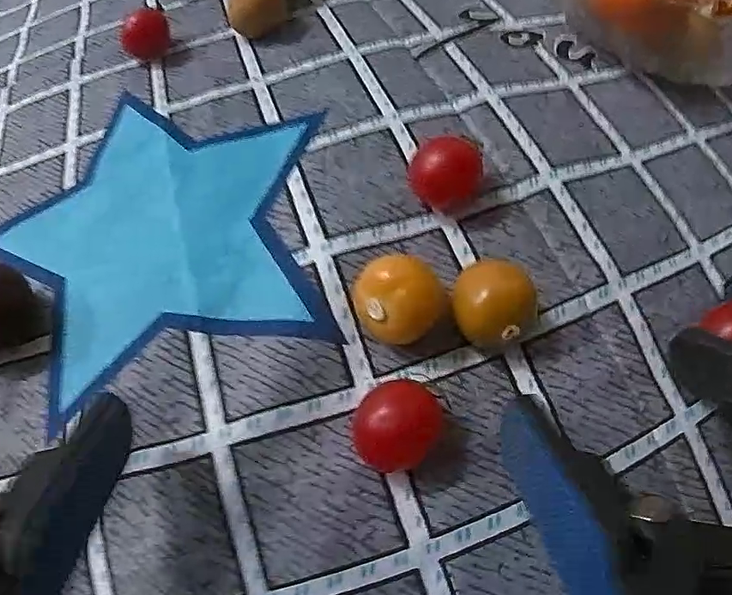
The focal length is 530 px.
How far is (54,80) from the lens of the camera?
0.651 feet

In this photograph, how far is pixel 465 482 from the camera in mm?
120

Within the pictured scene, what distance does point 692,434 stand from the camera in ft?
0.401

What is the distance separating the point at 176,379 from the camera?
0.436 feet

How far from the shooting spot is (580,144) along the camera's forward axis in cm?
17.1

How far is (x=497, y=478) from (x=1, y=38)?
327 mm

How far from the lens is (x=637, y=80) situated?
0.624 ft

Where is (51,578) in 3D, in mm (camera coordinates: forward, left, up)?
(66, 49, -47)

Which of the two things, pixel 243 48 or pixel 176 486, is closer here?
pixel 176 486

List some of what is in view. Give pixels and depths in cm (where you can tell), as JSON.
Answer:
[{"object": "small red tomato", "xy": [145, 33], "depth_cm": 19.0}, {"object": "clear bowl", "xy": [731, 55]}, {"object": "kiwi", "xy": [257, 8], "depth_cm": 19.2}]

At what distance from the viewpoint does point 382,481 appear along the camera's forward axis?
12.1 centimetres

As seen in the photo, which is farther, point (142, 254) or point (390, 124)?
point (390, 124)

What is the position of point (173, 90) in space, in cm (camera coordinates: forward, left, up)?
(18.9, 7.6, 8.2)

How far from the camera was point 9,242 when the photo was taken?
155mm

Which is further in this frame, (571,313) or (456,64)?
(456,64)

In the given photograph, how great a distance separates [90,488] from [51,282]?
88 mm

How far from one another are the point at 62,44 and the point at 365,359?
0.736 feet
